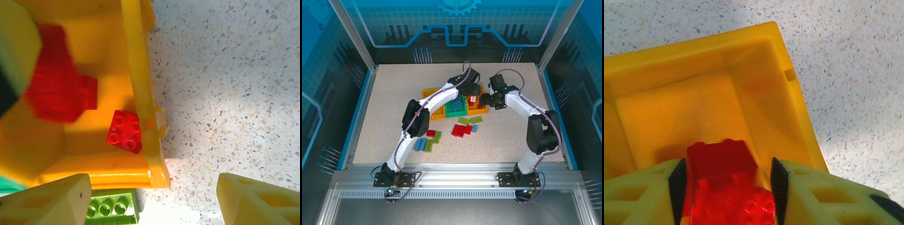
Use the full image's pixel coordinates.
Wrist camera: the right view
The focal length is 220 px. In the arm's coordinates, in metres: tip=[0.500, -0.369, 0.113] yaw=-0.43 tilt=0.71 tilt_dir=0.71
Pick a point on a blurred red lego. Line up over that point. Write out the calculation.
Blurred red lego: at (718, 161)
Going straight down, the gripper lands at: (712, 161)
Offset right in the image ≈ 0.004 m
Offset up in the image ≈ -0.001 m
Image right, in the arm's axes = (cos(yaw), sin(yaw)) = (cos(-0.43), sin(-0.43)) = (0.909, -0.417)
Image up, in the arm's axes = (-sin(yaw), cos(yaw)) = (0.417, 0.909)
Move = offset right × image right + offset up × image up = 0.004 × (0.909, -0.417) + (-0.001) × (0.417, 0.909) = (0.003, -0.003) m
New position = tip + move = (0.500, -0.369) + (0.003, -0.003) = (0.503, -0.372) m
Distance to move = √(0.003² + (-0.003)²) = 0.004 m
Lined up already (within 0.02 m)? 0.004 < 0.02, so yes
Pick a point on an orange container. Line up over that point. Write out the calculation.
Orange container: at (688, 109)
Going straight down, the gripper lands at: (712, 161)
Offset right in the image ≈ -0.004 m
Offset up in the image ≈ 0.033 m
Image right, in the arm's axes = (cos(yaw), sin(yaw)) = (cos(-0.43), sin(-0.43)) = (0.909, -0.417)
Image up, in the arm's axes = (-sin(yaw), cos(yaw)) = (0.417, 0.909)
Move = offset right × image right + offset up × image up = -0.004 × (0.909, -0.417) + 0.033 × (0.417, 0.909) = (0.010, 0.032) m
New position = tip + move = (0.500, -0.369) + (0.010, 0.032) = (0.510, -0.337) m
Distance to move = √(0.010² + 0.032²) = 0.034 m
Lined up already (within 0.02 m)? 0.034 ≥ 0.02, so no
